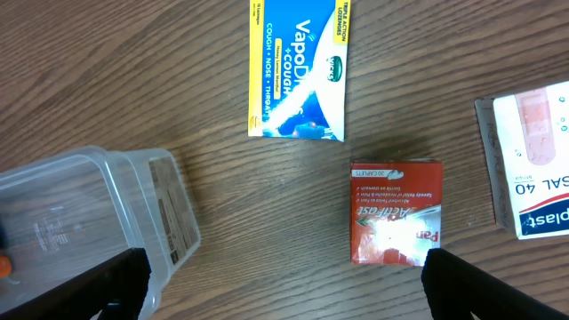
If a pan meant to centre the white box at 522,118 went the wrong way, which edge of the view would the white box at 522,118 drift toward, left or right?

right

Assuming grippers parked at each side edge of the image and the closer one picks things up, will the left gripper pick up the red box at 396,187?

no

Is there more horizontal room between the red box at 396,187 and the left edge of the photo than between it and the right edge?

yes

